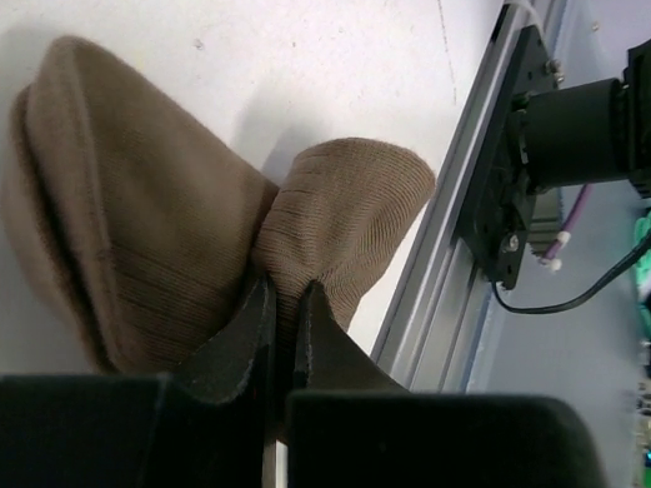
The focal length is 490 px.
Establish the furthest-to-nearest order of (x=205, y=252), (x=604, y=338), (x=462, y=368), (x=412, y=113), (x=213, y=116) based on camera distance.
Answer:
(x=604, y=338)
(x=462, y=368)
(x=412, y=113)
(x=213, y=116)
(x=205, y=252)

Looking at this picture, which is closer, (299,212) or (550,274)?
(299,212)

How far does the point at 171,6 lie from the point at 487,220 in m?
0.206

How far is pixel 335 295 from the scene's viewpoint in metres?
0.150

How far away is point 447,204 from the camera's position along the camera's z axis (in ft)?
0.895

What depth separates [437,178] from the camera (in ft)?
0.882

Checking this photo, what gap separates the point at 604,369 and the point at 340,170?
477 millimetres

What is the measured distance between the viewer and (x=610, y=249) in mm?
544

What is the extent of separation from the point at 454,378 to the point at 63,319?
20.6 cm

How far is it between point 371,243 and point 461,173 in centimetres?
15.3

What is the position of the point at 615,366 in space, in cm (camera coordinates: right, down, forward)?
(31.6, 13.2, 53.8)

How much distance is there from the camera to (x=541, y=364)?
36.1cm

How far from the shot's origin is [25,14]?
0.384 feet

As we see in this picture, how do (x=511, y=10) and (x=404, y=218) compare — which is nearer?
(x=404, y=218)

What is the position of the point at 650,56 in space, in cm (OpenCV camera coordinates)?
(17.2, -9.9, 25.7)

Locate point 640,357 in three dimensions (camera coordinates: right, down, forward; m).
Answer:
(0.409, 0.147, 0.642)

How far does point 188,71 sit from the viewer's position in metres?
0.152

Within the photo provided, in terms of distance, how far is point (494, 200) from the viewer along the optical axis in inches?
11.56

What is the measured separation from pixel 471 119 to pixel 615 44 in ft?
1.209

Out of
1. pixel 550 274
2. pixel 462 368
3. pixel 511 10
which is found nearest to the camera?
pixel 462 368

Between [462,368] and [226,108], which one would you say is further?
[462,368]

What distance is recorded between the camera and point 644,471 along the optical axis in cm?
63.8
